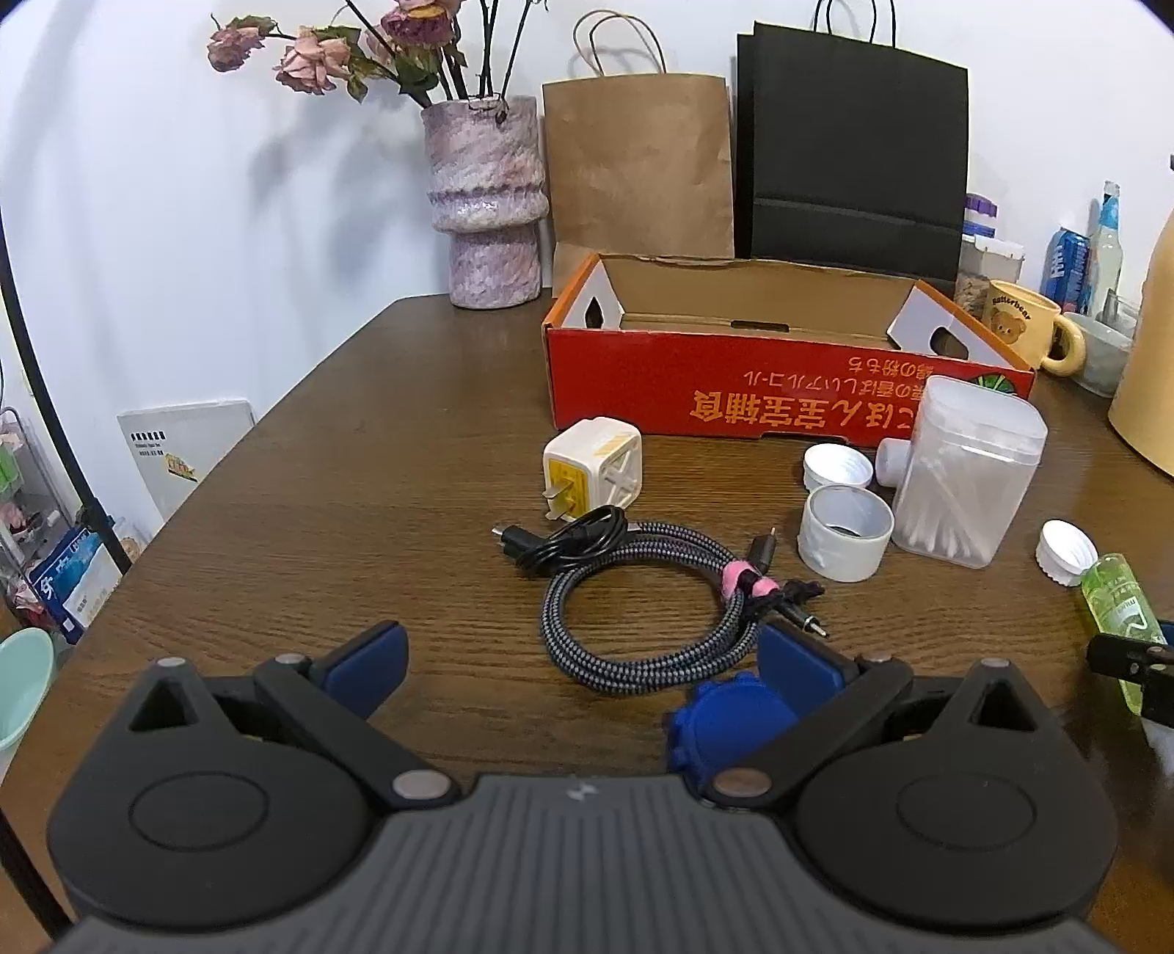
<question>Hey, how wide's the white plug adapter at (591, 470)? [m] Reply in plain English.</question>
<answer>From the image, the width of the white plug adapter at (591, 470) is estimated at 0.051m.</answer>
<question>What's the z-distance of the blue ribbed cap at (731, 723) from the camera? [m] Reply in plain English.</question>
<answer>Relative to the camera, the blue ribbed cap at (731, 723) sits at a depth of 0.164m.</answer>
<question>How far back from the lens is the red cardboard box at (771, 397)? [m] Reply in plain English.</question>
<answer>The red cardboard box at (771, 397) is at a depth of 0.315m.</answer>
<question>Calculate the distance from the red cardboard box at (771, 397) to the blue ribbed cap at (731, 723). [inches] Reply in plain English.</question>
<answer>The distance separating the red cardboard box at (771, 397) and the blue ribbed cap at (731, 723) is roughly 8.3in.</answer>
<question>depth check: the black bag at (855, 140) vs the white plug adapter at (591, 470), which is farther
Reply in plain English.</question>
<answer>Between the white plug adapter at (591, 470) and the black bag at (855, 140), the one that lies farther from the camera is the black bag.</answer>
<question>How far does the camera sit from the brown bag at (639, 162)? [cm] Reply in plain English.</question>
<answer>Relative to the camera, the brown bag at (639, 162) sits at a depth of 51.7cm.</answer>
